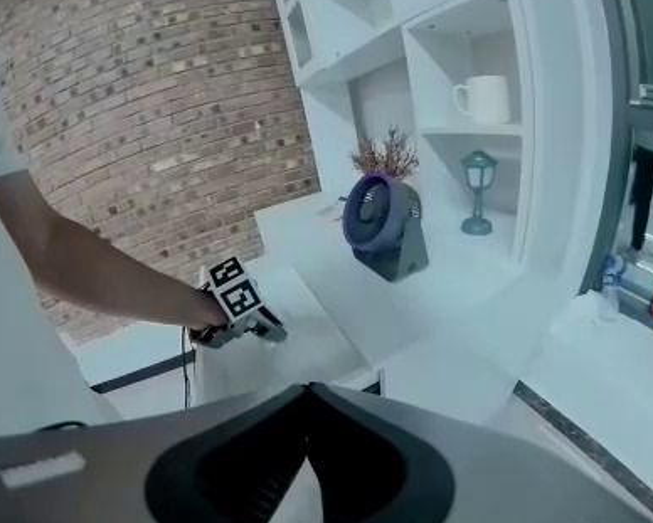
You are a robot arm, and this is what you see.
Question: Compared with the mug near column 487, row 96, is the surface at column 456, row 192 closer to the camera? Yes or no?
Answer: no

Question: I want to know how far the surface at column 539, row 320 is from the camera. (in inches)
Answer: 23.5 inches

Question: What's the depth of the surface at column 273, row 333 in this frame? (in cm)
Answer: 45.8 centimetres

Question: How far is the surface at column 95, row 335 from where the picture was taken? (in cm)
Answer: 109.0 centimetres

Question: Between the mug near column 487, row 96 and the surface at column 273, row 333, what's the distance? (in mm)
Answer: 620 millimetres

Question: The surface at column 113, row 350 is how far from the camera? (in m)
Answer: 1.148 metres

